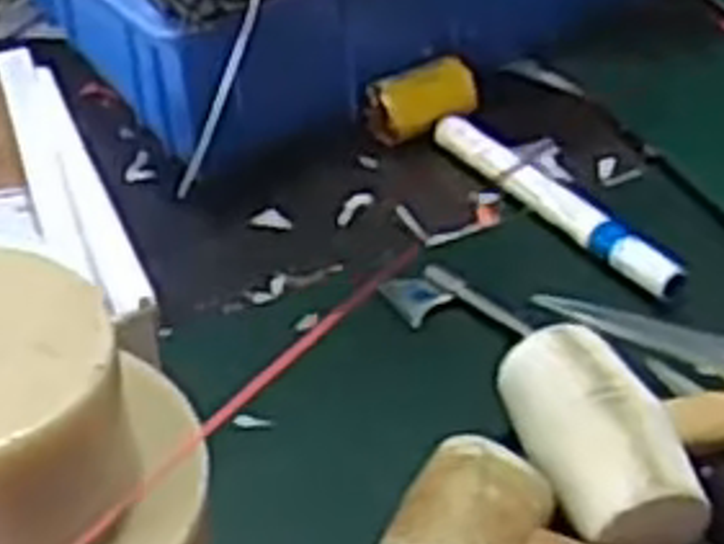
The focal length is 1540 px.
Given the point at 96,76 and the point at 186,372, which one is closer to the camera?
the point at 186,372

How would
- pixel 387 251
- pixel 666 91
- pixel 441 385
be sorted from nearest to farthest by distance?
pixel 441 385
pixel 387 251
pixel 666 91

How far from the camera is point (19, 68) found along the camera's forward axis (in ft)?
1.977

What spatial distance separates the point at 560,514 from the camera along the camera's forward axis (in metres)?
0.493

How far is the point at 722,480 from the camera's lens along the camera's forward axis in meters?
0.525

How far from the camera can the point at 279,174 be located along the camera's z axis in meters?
0.687

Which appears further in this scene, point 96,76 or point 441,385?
point 96,76

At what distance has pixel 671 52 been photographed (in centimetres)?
74.1

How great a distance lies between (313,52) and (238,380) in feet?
0.553

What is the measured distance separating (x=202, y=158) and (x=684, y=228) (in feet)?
0.667

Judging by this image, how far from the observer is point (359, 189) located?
676 millimetres

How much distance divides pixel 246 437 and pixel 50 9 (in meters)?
0.319

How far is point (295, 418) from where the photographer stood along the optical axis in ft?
1.848

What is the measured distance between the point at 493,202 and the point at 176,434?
11.11 inches

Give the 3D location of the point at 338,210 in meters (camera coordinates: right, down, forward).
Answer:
(-0.010, -0.027, 0.667)

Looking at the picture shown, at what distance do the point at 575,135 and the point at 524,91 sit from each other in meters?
0.043

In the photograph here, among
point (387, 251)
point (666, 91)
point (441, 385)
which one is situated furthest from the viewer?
point (666, 91)

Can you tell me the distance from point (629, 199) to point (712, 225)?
0.042 m

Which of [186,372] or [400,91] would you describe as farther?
[400,91]

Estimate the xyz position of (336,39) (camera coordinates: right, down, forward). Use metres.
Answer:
(-0.011, -0.102, 0.678)

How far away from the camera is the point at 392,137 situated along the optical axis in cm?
69.4

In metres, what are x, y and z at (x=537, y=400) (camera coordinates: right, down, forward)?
(0.057, 0.042, 0.510)

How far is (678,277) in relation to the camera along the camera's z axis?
59.5 cm
